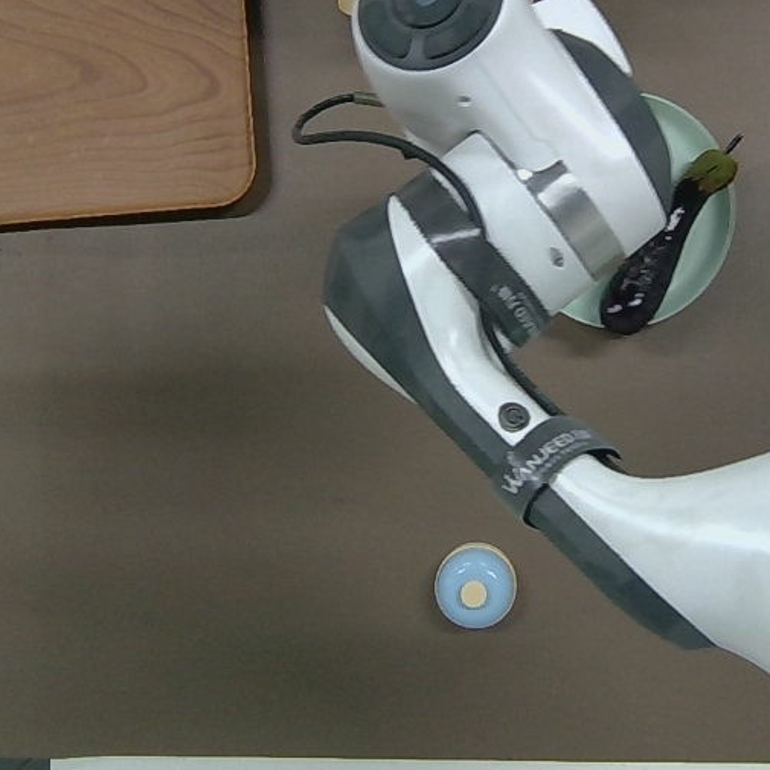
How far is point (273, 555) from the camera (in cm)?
83.6
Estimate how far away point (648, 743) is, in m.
0.818
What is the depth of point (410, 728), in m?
0.816
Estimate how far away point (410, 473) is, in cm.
83.9
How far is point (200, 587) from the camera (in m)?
0.833
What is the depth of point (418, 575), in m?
0.830
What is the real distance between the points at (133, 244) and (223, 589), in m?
0.287
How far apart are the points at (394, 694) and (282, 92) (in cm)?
49.3
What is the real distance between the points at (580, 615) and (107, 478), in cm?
39.4
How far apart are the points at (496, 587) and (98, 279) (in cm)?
40.3
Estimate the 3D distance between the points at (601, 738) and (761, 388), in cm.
30.3
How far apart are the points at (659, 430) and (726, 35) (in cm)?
33.4
